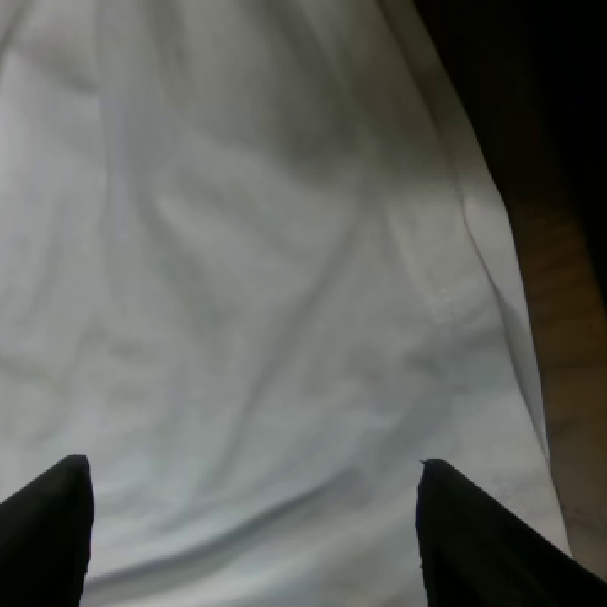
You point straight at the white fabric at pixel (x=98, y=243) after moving 60 millimeters to the left and 6 millimeters up.
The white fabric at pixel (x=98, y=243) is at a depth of 205 millimeters.
